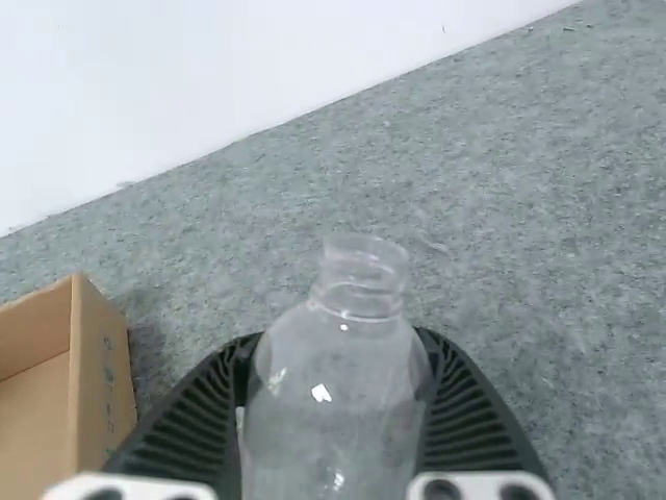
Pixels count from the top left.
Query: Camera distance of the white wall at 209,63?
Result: 32.7 centimetres.
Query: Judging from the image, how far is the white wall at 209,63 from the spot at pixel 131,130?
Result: 7.6 centimetres.
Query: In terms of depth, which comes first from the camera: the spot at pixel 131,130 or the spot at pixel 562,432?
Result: The spot at pixel 562,432.
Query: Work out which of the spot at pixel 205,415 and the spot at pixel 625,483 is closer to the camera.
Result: The spot at pixel 205,415.
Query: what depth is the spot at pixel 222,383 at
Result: 10.5 centimetres.
